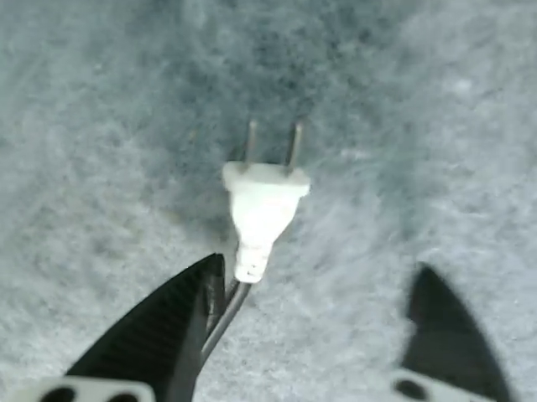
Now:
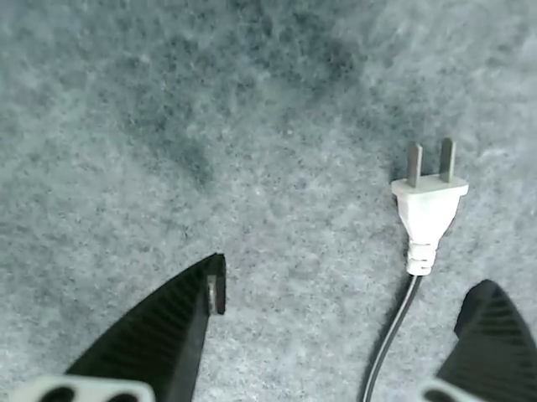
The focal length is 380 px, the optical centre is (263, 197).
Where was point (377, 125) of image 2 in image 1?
[215, 84]
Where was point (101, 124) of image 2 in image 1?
out of view
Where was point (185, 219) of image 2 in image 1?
out of view
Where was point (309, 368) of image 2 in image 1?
hidden
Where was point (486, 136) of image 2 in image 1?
[350, 131]
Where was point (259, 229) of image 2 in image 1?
[58, 184]
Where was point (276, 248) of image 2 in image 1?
[77, 212]
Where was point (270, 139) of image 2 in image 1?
[73, 71]
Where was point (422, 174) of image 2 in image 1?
[267, 161]
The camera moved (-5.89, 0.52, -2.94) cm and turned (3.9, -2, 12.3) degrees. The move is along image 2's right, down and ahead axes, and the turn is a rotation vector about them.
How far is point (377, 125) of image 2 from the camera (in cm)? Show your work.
In image 1: (215, 84)
Lens distortion: small
Without the rotation = (215, 84) rotated by (-3.9, 2, -12.3) degrees = (209, 123)
Disparity in x = 209 - 377 = -168 px
Pixels from centre = 209 - 263 = -54 px
Depth = (focal length × move right - pixels from centre × move ahead) / disparity = (380 × (-5.89) - (-54) × (-2.94)) / (-168) = (-2238.2 - 158.76) / (-168) = -2396.96 / (-168) = 14.3 cm
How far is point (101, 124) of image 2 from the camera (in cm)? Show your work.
In image 1: out of view, so can't triangulate
Depth by eye ≈ 13.9 cm
